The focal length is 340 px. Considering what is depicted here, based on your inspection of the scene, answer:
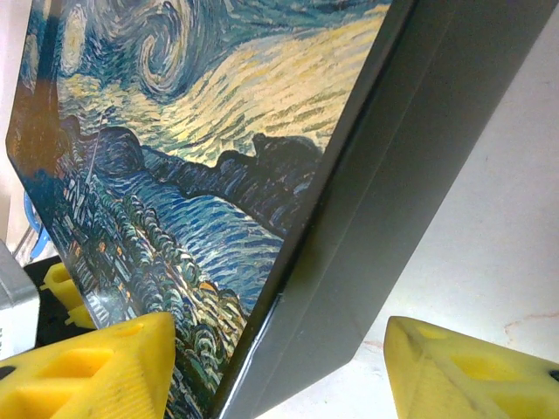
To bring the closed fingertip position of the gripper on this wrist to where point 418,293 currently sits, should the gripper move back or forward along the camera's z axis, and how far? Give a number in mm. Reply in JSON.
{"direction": "forward", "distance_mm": 38}

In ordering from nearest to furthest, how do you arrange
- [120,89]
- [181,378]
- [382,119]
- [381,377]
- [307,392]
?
[382,119] → [181,378] → [120,89] → [381,377] → [307,392]

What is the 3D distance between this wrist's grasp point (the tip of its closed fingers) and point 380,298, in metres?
0.054

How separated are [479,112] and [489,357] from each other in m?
0.073

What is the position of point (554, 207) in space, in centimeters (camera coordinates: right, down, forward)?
(8.7, 0.0, 10.7)

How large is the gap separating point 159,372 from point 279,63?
0.251 ft

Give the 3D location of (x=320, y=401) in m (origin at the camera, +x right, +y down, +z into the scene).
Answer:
(0.020, 0.090, 0.158)

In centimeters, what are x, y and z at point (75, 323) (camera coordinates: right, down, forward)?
(-10.8, 6.2, 18.3)

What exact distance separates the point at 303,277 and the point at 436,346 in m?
0.032

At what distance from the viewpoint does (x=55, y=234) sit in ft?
0.511

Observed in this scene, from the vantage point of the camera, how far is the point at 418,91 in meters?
0.073

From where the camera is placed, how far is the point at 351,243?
89mm

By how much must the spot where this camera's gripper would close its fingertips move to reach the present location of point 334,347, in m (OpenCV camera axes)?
(0.020, 0.017, 0.030)

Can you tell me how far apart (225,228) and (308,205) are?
0.024 meters

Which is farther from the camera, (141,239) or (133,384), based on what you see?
(141,239)

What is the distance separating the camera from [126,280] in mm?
114

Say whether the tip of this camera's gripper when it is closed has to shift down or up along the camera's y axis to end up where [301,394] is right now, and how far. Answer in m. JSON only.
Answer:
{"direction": "down", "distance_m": 0.056}

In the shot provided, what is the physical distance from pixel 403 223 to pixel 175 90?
8.0 centimetres

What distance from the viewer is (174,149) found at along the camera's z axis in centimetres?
9.7

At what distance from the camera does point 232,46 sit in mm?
83

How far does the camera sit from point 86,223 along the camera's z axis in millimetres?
134

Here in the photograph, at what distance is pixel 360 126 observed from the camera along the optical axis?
0.208ft

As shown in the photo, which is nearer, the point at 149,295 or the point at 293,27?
the point at 293,27

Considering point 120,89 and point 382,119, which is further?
point 120,89

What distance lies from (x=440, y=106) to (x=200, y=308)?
0.258 feet

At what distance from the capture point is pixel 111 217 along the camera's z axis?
0.394 ft

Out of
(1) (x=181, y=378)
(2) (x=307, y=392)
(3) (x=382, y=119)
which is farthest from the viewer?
(2) (x=307, y=392)
